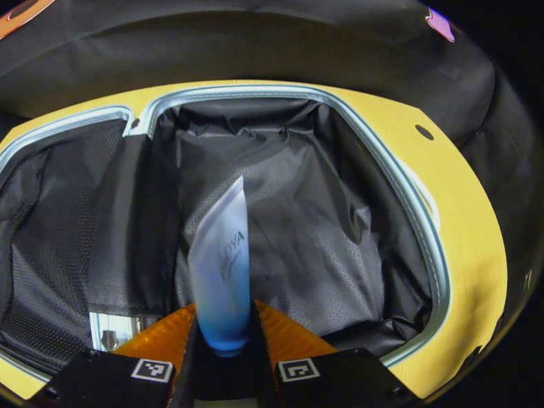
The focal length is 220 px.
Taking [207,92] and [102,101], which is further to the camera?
[102,101]

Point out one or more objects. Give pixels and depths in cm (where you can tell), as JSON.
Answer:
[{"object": "table", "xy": [469, 238]}, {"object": "suitcase", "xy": [414, 204], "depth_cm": 14.9}, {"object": "pale tube", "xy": [221, 272]}]

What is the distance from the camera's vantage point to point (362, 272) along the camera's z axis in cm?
17.7

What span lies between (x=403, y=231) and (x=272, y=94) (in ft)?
0.677

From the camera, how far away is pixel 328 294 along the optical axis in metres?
0.165

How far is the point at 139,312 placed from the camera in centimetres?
8.6

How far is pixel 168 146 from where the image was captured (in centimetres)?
19.5

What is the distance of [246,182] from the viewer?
8.34 inches

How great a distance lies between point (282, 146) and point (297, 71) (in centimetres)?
25.3

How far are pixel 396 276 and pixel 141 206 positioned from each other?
20.8 cm

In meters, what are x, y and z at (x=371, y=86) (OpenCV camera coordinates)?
(0.249, -0.310, 0.413)

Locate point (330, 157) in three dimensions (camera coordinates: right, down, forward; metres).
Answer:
(0.070, -0.061, 0.248)

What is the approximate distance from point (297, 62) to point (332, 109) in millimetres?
206

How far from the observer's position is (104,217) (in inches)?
4.24

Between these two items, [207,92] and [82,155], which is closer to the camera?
[82,155]

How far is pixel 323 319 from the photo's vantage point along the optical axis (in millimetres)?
154

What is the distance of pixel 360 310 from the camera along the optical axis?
16.0 centimetres

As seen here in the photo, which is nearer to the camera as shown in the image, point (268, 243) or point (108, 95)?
point (268, 243)
